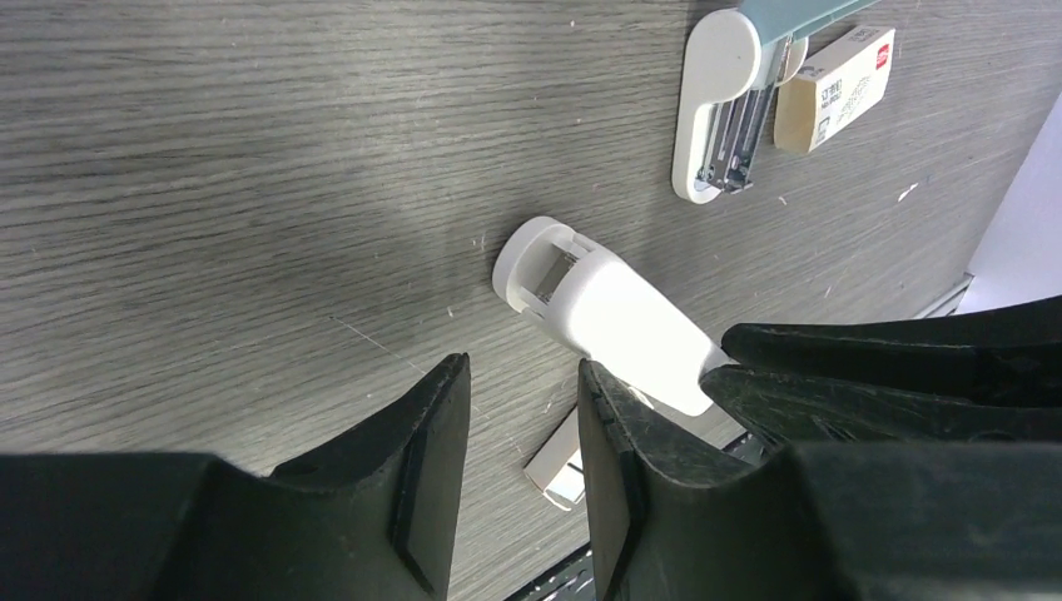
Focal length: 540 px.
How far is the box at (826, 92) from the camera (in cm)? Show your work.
Actual size ~ 5.9 cm
Edge pixels: (774, 132), (893, 42)
Size in the image = sqrt((893 - 774)**2 + (132 - 42)**2) = 149 px
Distance from the camera = focal length * actual size / size in the image = 540 * 5.9 / 149 = 21.4 cm
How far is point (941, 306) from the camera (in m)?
0.579
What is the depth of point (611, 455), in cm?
8.4
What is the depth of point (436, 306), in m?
0.155
